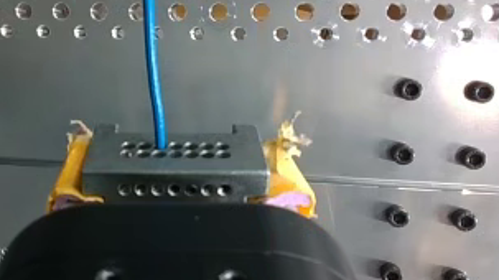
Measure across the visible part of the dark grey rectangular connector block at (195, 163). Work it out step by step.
Real span: about 4.1 cm
Opposite edges: (86, 163), (265, 163)
Apparent span = 265 - 86 = 179 px
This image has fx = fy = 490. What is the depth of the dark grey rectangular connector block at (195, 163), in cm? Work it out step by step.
Depth = focal length * real span / apparent span = 490 * 4.1 / 179 = 11.2 cm
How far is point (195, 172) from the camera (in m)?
0.11
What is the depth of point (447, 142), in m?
0.23
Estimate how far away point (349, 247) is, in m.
0.25
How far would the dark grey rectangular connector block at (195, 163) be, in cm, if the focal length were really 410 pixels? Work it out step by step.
Depth = focal length * real span / apparent span = 410 * 4.1 / 179 = 9.4 cm
